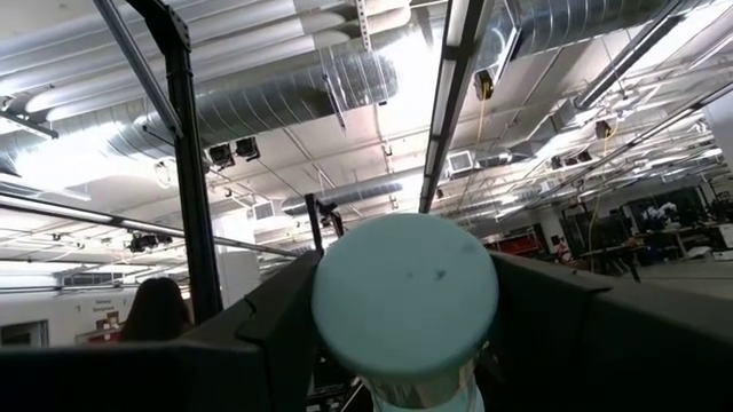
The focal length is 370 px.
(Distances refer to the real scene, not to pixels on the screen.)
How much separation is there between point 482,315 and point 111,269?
6.507 m

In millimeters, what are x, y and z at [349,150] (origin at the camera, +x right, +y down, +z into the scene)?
(-160, -576, 4044)

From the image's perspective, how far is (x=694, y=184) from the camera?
5.143m

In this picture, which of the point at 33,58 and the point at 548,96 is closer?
the point at 33,58

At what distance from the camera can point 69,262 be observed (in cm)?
491.9

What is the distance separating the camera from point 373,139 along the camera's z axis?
3.925m

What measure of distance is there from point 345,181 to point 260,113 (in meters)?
2.479

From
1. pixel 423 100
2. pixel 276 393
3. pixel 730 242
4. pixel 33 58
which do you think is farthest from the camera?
pixel 730 242

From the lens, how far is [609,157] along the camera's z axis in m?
4.995

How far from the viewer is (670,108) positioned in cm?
437.4

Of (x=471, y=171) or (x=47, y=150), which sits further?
(x=471, y=171)

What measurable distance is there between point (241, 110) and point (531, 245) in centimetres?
450.2

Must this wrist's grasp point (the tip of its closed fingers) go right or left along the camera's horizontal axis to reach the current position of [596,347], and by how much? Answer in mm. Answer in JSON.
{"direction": "right", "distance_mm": 25}

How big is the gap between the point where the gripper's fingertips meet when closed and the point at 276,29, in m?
2.264

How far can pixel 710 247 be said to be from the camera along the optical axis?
16.807 feet

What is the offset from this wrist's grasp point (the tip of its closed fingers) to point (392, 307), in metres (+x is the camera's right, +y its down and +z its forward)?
(-0.004, 0.005, -0.025)

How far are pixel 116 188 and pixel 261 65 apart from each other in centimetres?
230.7

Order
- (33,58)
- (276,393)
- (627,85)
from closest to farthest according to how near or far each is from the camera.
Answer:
(276,393), (33,58), (627,85)

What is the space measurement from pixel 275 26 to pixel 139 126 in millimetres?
1083

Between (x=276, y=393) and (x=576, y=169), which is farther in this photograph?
(x=576, y=169)

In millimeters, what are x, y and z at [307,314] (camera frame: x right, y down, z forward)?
(-13, 25, 83)

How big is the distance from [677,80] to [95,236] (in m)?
6.948

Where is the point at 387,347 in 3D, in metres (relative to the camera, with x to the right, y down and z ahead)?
(0.005, 0.031, 0.080)

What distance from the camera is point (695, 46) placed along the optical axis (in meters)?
3.412

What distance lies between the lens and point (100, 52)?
6.610 ft

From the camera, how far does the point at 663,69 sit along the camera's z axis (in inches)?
141.90

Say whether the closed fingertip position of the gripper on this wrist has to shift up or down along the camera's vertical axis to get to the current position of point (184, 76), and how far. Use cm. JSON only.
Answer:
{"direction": "up", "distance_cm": 24.6}
